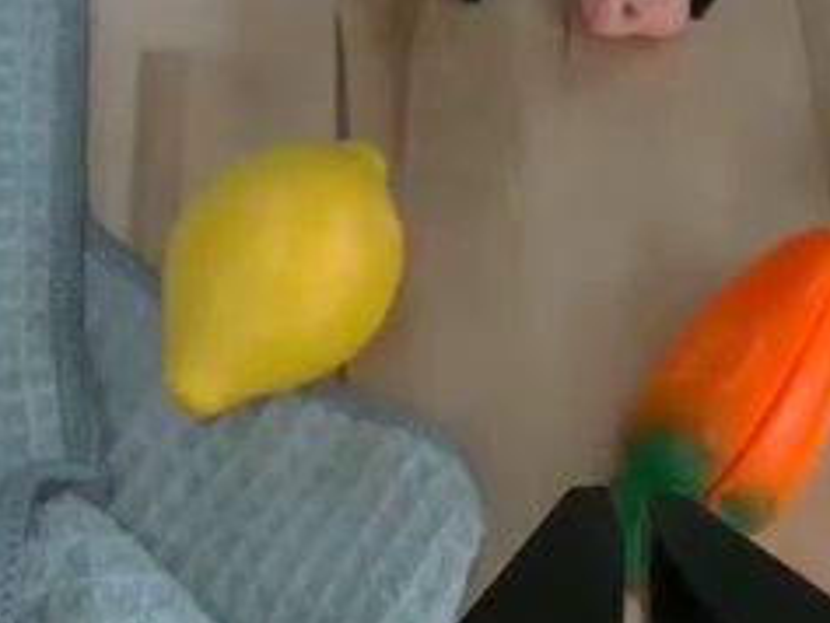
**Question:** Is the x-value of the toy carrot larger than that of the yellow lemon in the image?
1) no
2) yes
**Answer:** 2) yes

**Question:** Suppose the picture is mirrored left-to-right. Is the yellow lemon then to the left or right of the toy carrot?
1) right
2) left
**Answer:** 1) right

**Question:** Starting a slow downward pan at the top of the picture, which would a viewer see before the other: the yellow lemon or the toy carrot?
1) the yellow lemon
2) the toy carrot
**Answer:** 1) the yellow lemon

